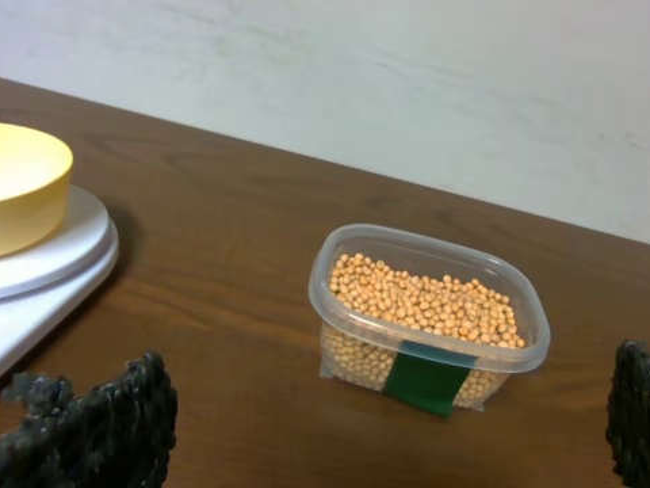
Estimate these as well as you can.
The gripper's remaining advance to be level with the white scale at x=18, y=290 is 15.1 centimeters.
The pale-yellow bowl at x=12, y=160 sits 35.4 centimeters from the gripper's fingertips.
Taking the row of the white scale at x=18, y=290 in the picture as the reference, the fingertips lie below it.
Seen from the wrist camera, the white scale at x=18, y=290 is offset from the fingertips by 22.0 centimeters left.
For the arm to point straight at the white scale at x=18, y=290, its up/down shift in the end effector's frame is 6.4 centimeters down.
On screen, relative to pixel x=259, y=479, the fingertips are higher.
